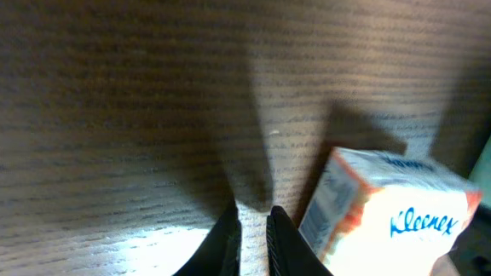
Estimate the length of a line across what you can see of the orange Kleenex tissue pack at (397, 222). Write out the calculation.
Real span ≈ 4.7 cm
Edges: (317, 188), (451, 246)
Span in the image = √((451 − 317)² + (246 − 188)²) = 146 px
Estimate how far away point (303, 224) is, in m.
0.101
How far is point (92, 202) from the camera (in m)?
0.073
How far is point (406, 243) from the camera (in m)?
0.081
